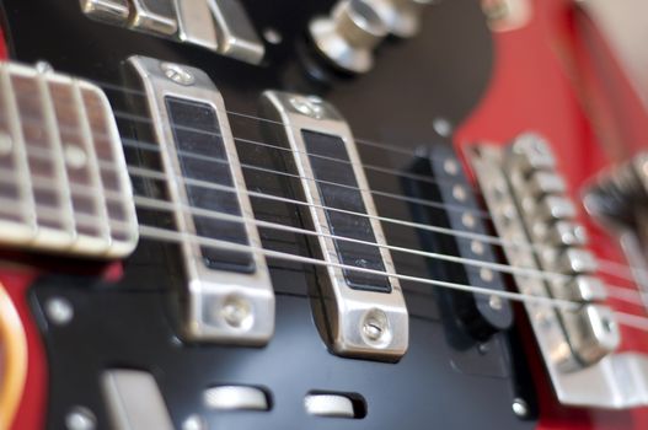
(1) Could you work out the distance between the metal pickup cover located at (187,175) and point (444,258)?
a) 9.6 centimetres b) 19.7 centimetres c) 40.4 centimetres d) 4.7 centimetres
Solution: a
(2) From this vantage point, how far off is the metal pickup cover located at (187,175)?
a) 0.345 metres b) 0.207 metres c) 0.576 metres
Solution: a
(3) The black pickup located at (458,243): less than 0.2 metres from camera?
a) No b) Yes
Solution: a
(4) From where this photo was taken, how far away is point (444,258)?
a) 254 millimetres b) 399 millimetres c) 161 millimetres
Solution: b
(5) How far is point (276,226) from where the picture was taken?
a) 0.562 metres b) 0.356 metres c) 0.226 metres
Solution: b
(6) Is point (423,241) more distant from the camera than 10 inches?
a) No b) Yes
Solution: b
